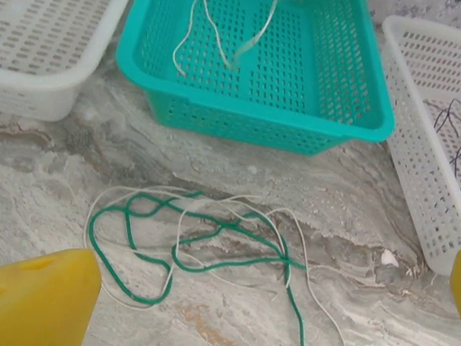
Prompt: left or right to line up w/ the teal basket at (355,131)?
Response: Right

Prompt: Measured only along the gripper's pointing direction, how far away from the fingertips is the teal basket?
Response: 0.23 meters

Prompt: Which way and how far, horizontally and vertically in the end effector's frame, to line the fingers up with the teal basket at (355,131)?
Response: Right: 0.08 meters / down: 0.06 meters

